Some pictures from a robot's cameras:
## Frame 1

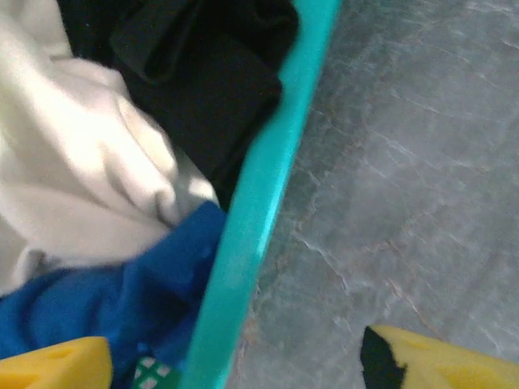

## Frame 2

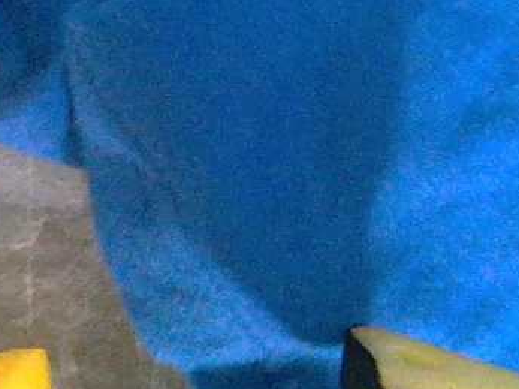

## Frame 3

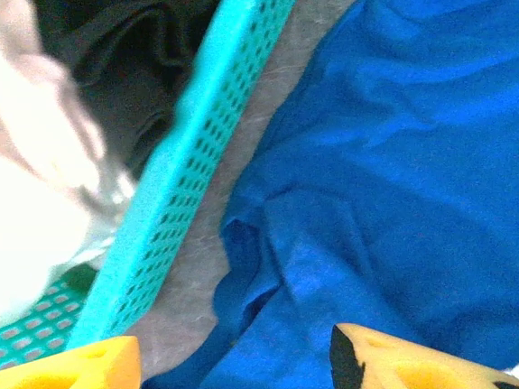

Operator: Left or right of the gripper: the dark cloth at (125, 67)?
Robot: For the dark cloth at (125, 67), it's left.
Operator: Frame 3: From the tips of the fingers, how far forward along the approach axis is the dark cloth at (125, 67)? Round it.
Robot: Looks like 3 inches.
